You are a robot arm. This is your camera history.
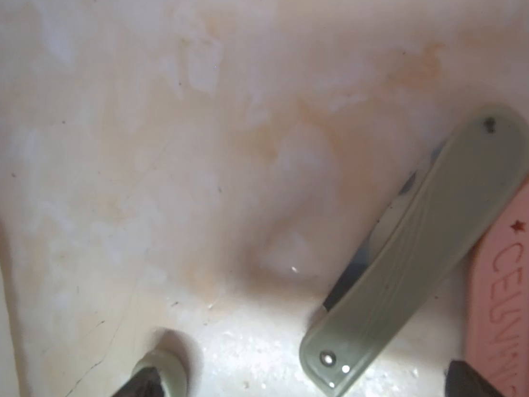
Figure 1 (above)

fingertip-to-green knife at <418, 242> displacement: Right by 3.8 cm; up by 3.3 cm; forward by 2.6 cm.
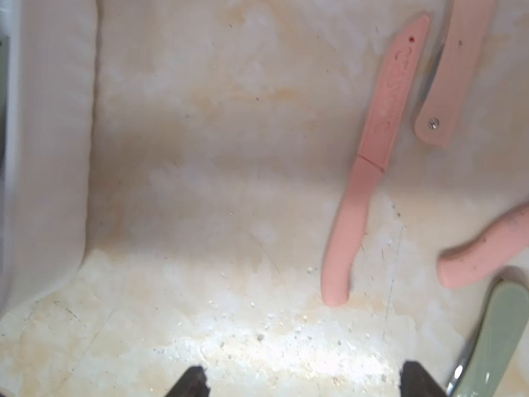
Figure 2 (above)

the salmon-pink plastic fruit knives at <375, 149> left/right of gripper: Right.
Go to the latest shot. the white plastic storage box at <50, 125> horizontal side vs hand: Left.
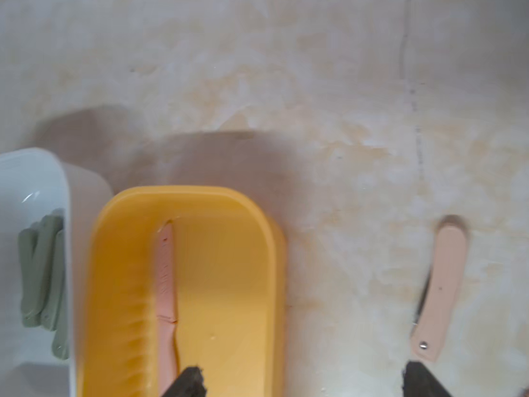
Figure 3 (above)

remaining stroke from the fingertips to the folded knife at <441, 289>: 13.9 cm.
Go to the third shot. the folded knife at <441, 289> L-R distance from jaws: Right by 11.2 cm.
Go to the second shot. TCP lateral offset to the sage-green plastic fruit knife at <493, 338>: Right by 11.6 cm.
